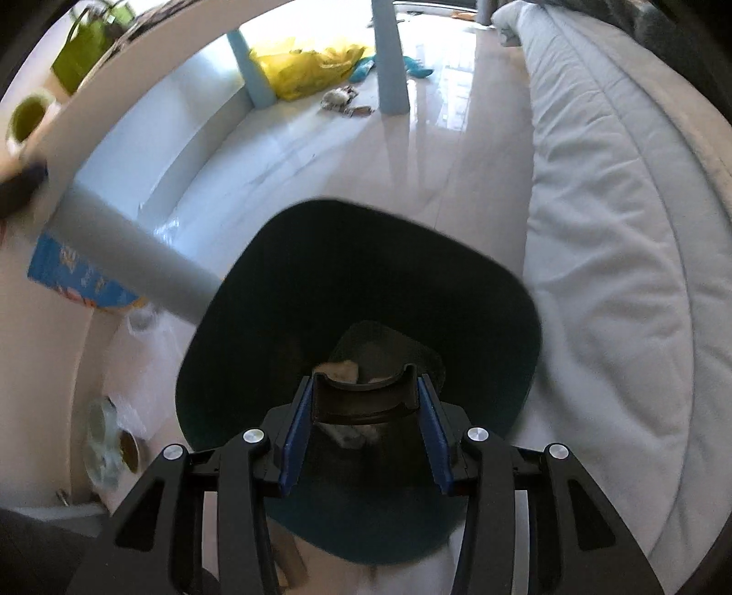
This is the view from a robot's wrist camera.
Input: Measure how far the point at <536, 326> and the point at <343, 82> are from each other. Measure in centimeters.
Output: 92.8 cm
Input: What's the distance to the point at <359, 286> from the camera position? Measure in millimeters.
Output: 330 mm
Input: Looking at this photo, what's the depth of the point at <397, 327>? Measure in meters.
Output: 0.416 m
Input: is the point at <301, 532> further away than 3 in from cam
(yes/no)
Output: yes
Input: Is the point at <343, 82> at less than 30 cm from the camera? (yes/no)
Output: no
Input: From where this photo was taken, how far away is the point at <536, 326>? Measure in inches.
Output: 6.0 in
